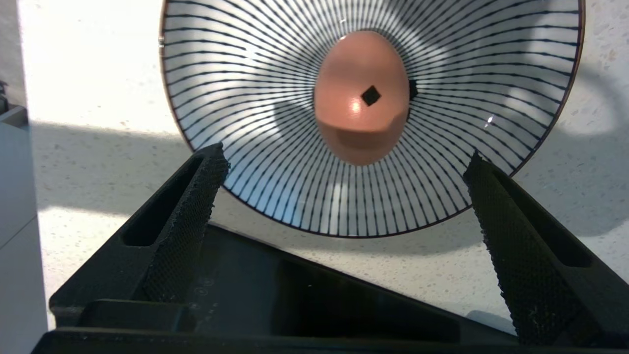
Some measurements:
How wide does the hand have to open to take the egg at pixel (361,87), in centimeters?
4.1 centimeters
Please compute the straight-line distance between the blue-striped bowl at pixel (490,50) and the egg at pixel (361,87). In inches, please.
2.7 inches
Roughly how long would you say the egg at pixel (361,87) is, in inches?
2.3 inches
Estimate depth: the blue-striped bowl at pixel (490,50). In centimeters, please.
14.4 centimeters
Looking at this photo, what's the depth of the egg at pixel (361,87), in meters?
0.125 meters
